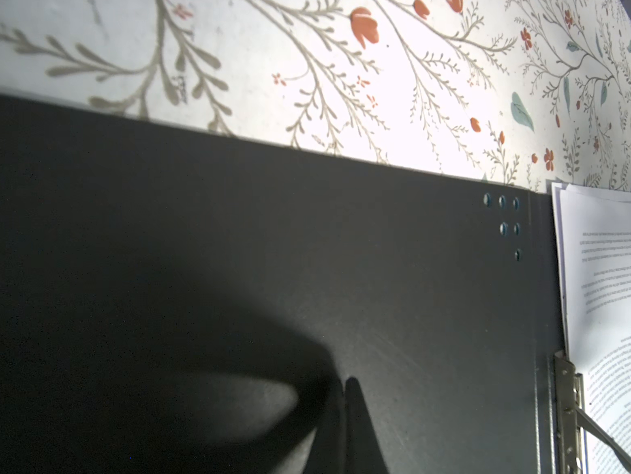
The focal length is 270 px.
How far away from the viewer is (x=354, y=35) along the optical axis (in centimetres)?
11.1

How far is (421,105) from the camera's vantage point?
0.415ft

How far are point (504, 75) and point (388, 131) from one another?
0.374ft

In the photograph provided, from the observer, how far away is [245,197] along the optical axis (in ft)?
0.29

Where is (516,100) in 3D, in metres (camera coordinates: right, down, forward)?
(0.134, -0.085, 0.168)

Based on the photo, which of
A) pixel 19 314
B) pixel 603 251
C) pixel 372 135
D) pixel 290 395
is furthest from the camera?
pixel 603 251

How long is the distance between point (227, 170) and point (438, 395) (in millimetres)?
126

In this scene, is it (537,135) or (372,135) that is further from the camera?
(537,135)

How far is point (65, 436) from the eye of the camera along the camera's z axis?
6.8 cm

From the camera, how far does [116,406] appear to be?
7.2cm

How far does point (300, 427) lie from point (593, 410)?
256 millimetres

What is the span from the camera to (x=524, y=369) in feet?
0.51

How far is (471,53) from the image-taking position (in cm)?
14.7

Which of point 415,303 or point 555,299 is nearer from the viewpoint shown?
point 415,303

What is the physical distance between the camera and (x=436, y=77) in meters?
0.13

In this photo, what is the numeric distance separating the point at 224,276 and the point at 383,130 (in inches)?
3.28

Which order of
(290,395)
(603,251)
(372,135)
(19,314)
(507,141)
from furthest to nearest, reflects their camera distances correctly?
(603,251)
(507,141)
(372,135)
(290,395)
(19,314)

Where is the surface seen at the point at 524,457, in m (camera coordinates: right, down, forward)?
(0.125, 0.123, 0.150)

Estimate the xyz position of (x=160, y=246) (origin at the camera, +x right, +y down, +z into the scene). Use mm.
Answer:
(-41, 2, 77)

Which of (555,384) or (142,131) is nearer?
(142,131)

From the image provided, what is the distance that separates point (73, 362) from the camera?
6.9cm

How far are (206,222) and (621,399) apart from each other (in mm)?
371

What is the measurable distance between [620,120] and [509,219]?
274 millimetres
